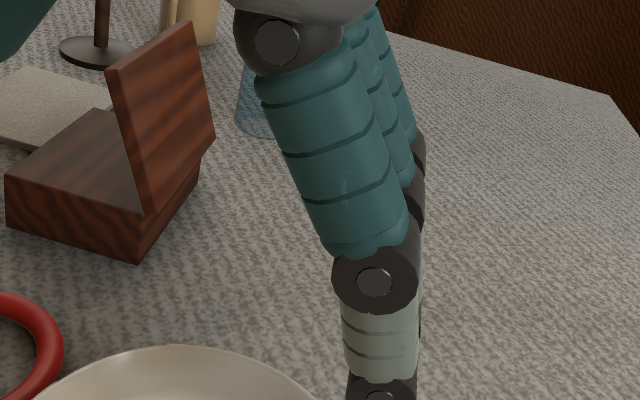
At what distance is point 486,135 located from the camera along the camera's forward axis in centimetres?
88.0

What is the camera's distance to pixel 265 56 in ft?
0.521

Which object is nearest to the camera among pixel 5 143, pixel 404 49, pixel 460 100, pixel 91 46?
pixel 5 143

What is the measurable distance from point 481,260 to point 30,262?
403 millimetres

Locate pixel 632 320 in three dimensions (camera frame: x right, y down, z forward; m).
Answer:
(0.296, 0.114, 0.570)

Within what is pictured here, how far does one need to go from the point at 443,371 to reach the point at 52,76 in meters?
0.538

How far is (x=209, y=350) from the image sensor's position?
351mm

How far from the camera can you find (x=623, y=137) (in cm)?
102.3

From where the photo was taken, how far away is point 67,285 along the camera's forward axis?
43.6 centimetres

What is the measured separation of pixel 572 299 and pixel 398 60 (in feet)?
2.050

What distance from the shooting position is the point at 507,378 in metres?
0.464

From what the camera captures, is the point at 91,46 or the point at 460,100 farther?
the point at 460,100

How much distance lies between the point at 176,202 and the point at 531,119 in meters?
0.673

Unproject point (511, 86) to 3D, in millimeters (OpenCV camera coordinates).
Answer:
(356, -211, 1117)

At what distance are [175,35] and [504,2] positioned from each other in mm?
3119

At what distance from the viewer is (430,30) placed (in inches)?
132.75

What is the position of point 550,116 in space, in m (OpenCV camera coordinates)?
(0.392, -0.142, 1.024)

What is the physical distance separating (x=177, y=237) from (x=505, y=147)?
530 mm

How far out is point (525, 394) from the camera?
454 mm

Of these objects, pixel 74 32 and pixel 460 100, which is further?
pixel 460 100

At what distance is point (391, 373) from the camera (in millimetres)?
210

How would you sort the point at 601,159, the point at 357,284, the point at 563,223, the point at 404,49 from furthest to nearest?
1. the point at 404,49
2. the point at 601,159
3. the point at 563,223
4. the point at 357,284

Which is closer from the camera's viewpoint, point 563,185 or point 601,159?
point 563,185
